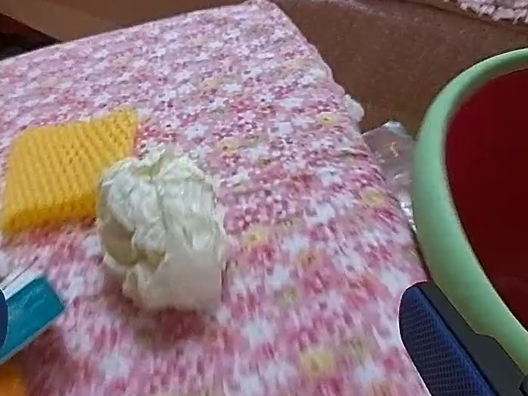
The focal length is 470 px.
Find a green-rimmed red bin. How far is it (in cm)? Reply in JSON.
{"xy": [438, 162], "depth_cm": 19.6}
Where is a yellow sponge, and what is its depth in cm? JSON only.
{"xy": [67, 177], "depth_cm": 24.3}
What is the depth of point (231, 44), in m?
0.356
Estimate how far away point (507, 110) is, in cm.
25.8
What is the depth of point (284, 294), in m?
0.187
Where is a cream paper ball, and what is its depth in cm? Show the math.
Pixel: (161, 223)
Edges: (147, 147), (175, 309)
Apparent size = sqrt((175 - 147)^2 + (309 - 147)^2) = 164 px
Actual size: about 6.7 cm
Depth = focal length * actual size / apparent size = 470 * 6.7 / 164 = 19.2 cm
